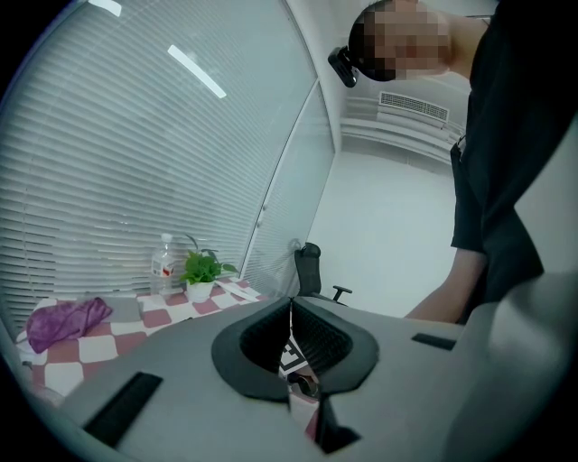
distance pixel (238,180) and pixel (280,272)
[meters] No need to be exact. -> 1.0
distance pixel (172,219) and pixel (347,318)
[meters] No need to be exact. -> 0.6
distance pixel (325,153) and pixel (314,262)
[meters] No need to be exact. -> 1.4
Depth to pixel (317,215), please. [meters] No need to be exact. -> 1.9
Could you estimate how far pixel (280,272) is from the camera in meters? No need to be exact. -> 1.4
Give me the range from the camera to pixel (172,219). [meters] No need to be exact. -> 0.4
